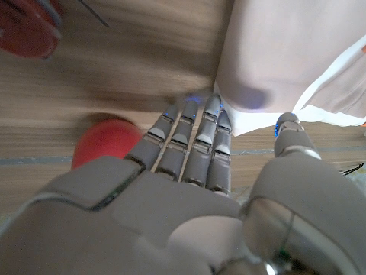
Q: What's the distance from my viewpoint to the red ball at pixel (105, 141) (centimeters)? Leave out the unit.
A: 17.2
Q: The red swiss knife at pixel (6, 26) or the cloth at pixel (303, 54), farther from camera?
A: cloth
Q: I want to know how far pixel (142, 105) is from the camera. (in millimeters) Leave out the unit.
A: 189
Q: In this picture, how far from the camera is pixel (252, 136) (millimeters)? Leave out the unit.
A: 277
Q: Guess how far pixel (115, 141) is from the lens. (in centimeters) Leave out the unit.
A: 17.5
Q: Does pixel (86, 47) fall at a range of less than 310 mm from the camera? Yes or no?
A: Yes
